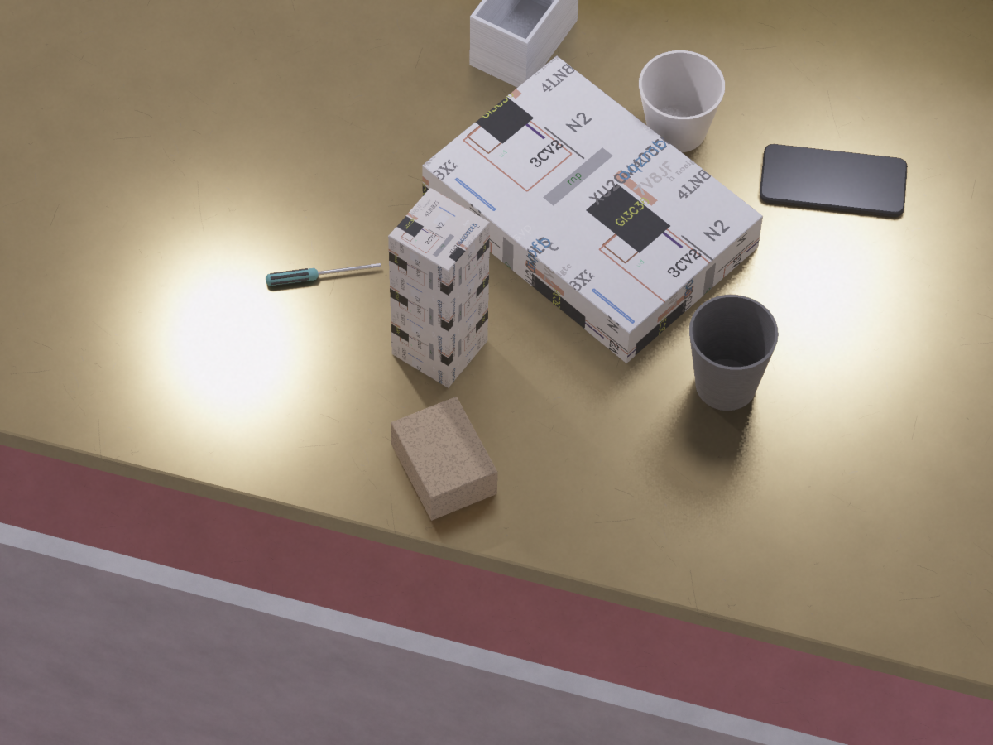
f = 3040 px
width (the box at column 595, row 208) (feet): 0.7
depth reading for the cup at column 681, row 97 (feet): 10.6
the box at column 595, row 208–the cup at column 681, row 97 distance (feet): 0.7
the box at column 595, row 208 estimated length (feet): 1.0
